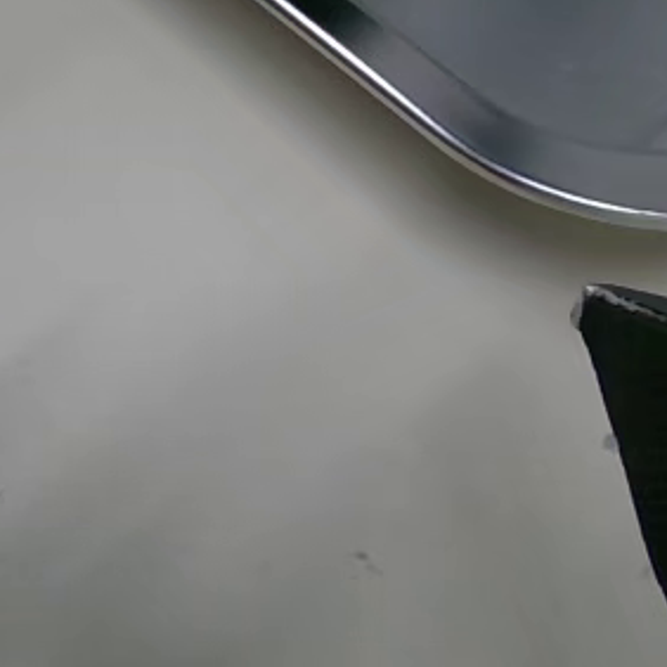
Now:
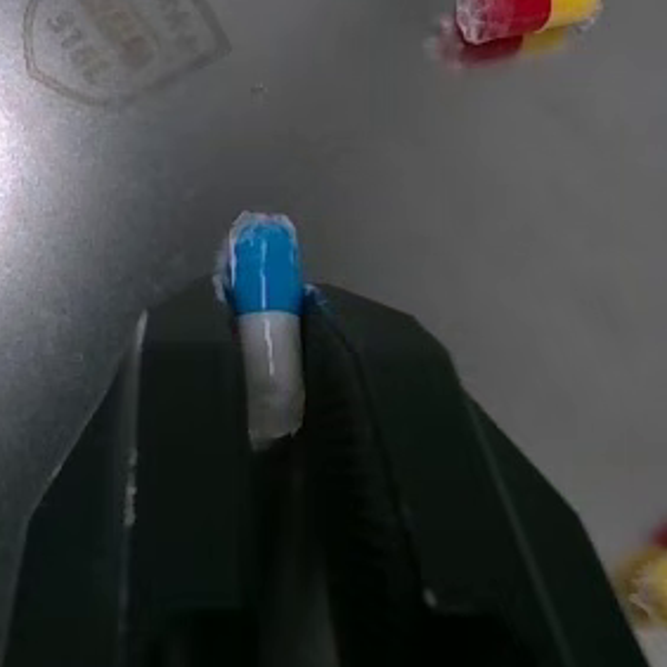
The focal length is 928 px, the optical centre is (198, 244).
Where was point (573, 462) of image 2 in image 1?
out of view
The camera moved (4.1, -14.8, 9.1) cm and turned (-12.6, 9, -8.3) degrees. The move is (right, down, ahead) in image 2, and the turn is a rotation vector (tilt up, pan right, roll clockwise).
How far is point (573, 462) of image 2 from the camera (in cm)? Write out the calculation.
In image 1: out of view, so can't triangulate
Depth ≈ 10.7 cm
